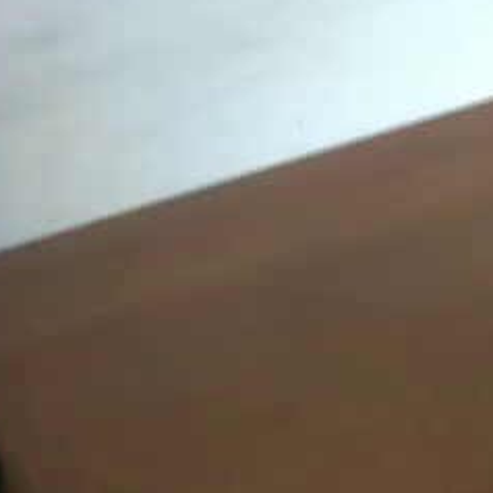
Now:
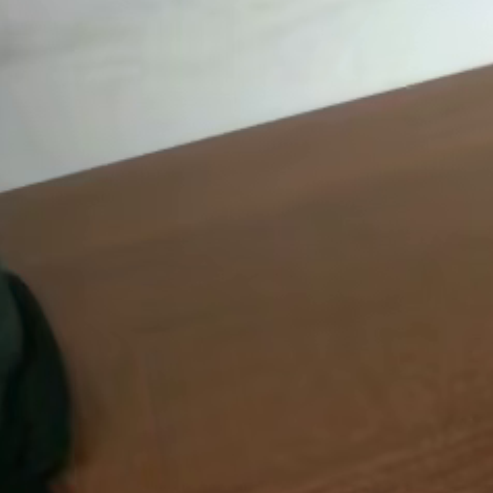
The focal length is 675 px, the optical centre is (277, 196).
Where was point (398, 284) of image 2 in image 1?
[342, 375]
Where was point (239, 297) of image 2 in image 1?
[182, 393]
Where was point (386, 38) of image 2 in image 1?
[324, 95]
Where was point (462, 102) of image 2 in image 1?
[402, 159]
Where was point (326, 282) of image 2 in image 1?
[269, 374]
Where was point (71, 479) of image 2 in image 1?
out of view
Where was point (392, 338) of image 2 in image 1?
[337, 439]
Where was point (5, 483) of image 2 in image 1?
out of view
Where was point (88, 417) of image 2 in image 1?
out of view
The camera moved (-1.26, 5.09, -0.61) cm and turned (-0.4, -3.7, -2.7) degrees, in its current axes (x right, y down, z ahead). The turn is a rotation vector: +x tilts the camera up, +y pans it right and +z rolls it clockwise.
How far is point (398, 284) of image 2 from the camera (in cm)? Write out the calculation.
Same point in image 1: (342, 375)
Lens distortion: small
Corrected for the turn = (342, 375) rotated by (0.4, 3.7, 2.7) degrees = (378, 375)
Disparity in y = 375 − 284 = 91 px
Pixels from centre = 375 − 196 = 179 px
Depth = (focal length × move down − pixels from centre × move ahead) / disparity = (675 × 5.09 − 179 × (-0.61)) / 91 = (3435.75 − (-109.19)) / 91 = 3544.94 / 91 = 39.0 cm
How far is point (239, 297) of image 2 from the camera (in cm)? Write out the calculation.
Same point in image 1: (182, 393)
Lens distortion: small
Corrected for the turn = (182, 393) rotated by (0.4, 3.7, 2.7) degrees = (217, 383)
Disparity in y = 383 − 297 = 86 px
Pixels from centre = 383 − 196 = 187 px
Depth = (focal length × move down − pixels from centre × move ahead) / disparity = (675 × 5.09 − 187 × (-0.61)) / 86 = (3435.75 − (-114.07)) / 86 = 3549.82 / 86 = 41.3 cm
